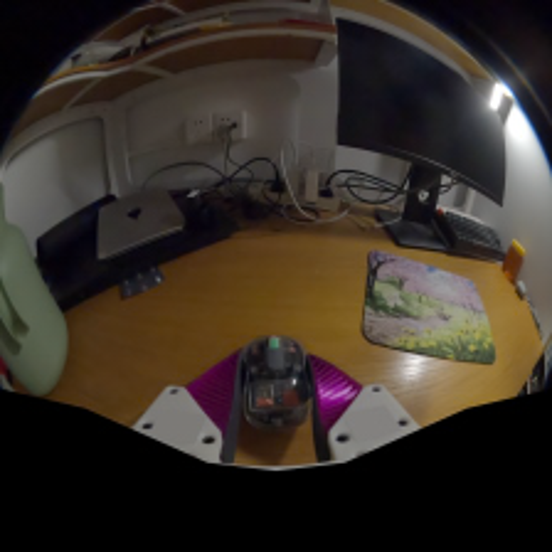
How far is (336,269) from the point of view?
0.330 meters

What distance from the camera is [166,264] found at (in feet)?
1.078

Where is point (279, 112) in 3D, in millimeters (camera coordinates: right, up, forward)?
(9, 439, 457)

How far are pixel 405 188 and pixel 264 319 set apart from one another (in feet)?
1.585

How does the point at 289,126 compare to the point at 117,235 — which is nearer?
the point at 117,235

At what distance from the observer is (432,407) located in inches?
5.80

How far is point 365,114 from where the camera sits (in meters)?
0.267

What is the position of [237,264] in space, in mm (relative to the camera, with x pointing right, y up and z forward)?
(-60, 16, 334)

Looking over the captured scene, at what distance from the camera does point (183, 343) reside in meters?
0.217

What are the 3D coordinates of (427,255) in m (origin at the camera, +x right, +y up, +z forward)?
(0.328, 0.044, 0.382)

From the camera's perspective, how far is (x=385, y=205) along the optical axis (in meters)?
0.580

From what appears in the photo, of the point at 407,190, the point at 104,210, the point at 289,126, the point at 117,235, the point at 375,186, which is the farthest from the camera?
the point at 375,186

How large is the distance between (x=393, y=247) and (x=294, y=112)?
1.415 feet

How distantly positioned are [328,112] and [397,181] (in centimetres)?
31.3

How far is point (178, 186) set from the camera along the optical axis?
59.8cm

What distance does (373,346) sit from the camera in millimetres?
221

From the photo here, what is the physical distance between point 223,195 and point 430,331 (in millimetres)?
569

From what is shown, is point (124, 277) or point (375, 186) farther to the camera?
point (375, 186)

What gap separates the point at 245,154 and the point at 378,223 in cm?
40.7

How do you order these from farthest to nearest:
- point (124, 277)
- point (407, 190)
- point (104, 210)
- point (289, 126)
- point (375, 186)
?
point (375, 186) > point (289, 126) > point (407, 190) > point (104, 210) > point (124, 277)

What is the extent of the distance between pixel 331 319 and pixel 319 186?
383 millimetres

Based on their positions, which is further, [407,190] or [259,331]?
[407,190]

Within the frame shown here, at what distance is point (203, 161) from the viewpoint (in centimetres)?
55.2
